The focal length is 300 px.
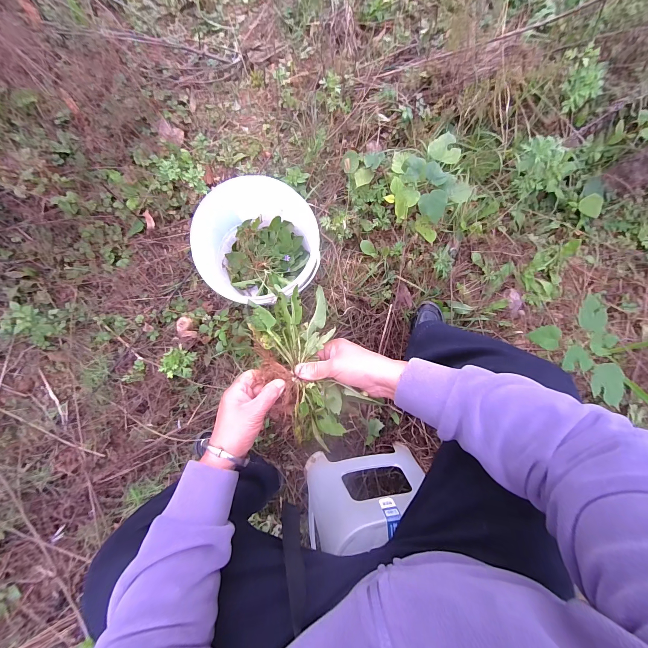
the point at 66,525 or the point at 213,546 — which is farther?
the point at 66,525

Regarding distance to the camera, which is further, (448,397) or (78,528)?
(78,528)

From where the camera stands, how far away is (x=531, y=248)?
2.836ft

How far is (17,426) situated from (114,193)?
2.400 feet

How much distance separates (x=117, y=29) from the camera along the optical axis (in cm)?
101.0

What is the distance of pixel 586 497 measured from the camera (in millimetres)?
228

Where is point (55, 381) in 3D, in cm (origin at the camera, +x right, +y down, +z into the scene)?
(-77.4, 16.4, 85.1)

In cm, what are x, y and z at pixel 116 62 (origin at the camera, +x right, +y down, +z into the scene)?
(-69.2, -87.1, 98.5)

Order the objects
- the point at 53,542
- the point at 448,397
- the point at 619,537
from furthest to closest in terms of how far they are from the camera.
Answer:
1. the point at 53,542
2. the point at 448,397
3. the point at 619,537

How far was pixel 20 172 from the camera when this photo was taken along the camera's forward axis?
689mm

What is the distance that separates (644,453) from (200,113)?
132.0 cm

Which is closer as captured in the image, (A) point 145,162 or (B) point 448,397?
(B) point 448,397

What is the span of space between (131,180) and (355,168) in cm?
71.4

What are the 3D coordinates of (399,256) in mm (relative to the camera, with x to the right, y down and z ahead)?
(210, -187, 817)

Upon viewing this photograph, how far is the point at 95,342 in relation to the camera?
2.811 feet

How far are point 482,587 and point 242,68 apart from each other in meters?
1.399

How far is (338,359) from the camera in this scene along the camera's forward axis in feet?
1.238

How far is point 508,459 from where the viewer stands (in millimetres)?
297

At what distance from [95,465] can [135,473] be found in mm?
108

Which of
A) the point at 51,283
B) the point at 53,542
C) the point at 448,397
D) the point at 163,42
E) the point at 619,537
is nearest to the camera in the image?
the point at 619,537

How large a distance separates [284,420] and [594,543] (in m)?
0.682

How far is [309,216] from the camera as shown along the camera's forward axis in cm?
66.0

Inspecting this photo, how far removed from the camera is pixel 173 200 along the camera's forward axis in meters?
0.941
